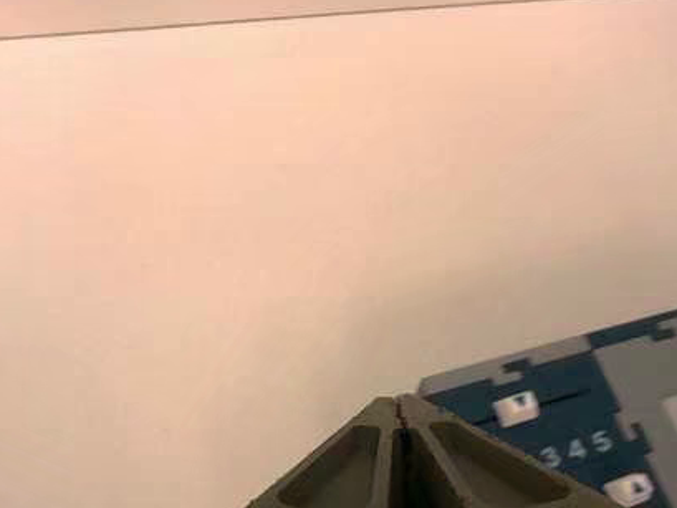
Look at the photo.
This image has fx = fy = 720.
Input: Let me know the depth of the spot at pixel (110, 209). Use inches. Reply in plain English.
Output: Relative to the camera, the spot at pixel (110, 209) sits at a depth of 20.6 inches.
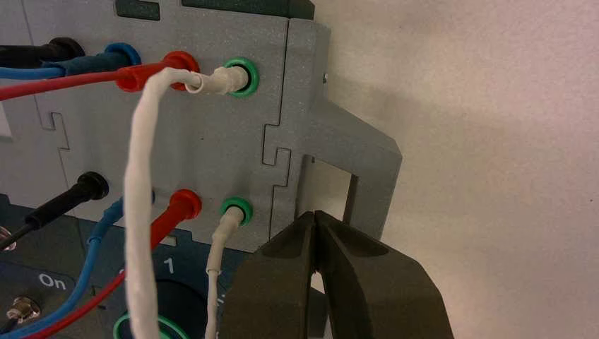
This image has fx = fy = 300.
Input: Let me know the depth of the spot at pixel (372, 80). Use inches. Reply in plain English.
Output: Relative to the camera, the spot at pixel (372, 80) sits at a depth of 7.0 inches.
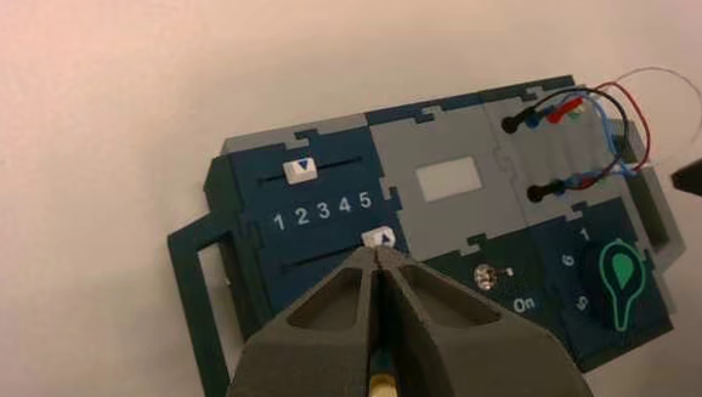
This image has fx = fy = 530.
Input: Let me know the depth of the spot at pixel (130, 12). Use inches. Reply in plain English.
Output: Relative to the camera, the spot at pixel (130, 12) sits at a depth of 16.3 inches.
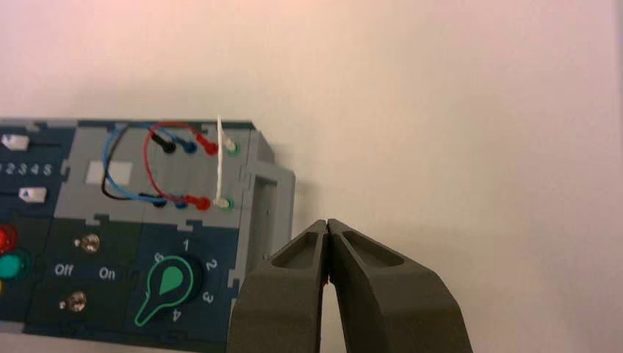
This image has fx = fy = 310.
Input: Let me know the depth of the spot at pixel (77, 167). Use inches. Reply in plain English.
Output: Relative to the camera, the spot at pixel (77, 167) sits at a depth of 12.9 inches.
